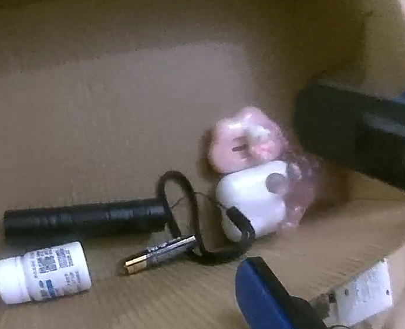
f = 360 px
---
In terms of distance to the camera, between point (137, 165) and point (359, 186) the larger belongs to point (359, 186).
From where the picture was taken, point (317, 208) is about 24 cm away.
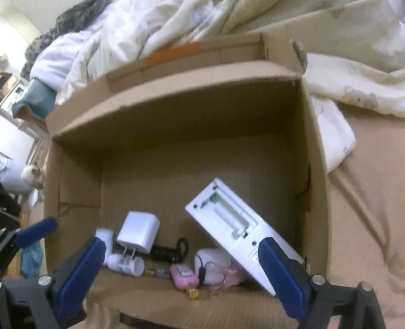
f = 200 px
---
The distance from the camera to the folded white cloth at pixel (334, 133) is 21 cm.
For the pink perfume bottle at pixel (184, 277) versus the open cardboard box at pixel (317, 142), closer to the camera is the open cardboard box.
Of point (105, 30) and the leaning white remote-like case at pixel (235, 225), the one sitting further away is point (105, 30).
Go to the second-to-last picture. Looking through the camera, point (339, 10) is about 22 cm away.
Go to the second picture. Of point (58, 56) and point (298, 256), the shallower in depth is point (298, 256).
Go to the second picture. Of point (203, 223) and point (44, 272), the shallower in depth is point (203, 223).
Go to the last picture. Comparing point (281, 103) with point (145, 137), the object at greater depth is point (145, 137).
